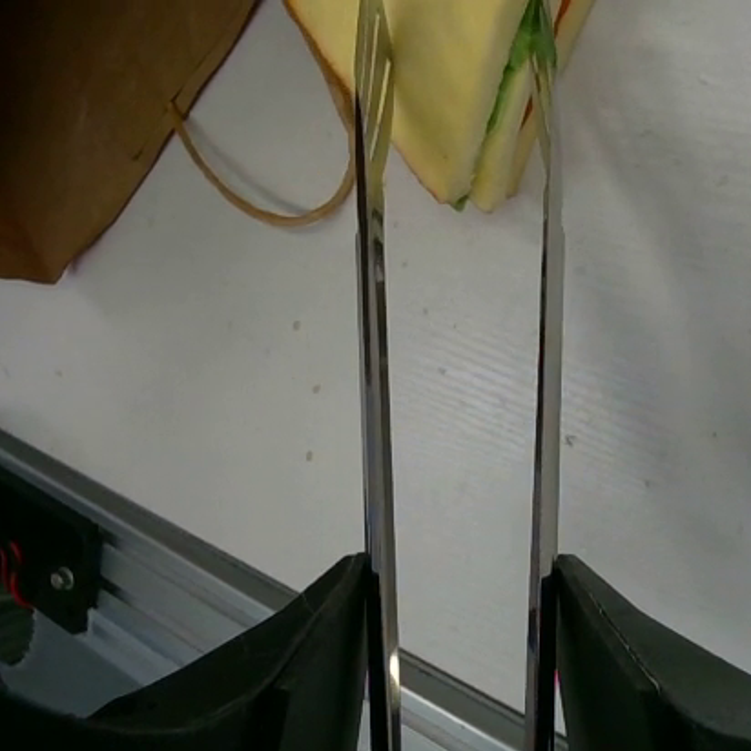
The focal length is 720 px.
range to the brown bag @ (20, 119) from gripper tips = 358 mm
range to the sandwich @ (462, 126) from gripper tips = 125 mm
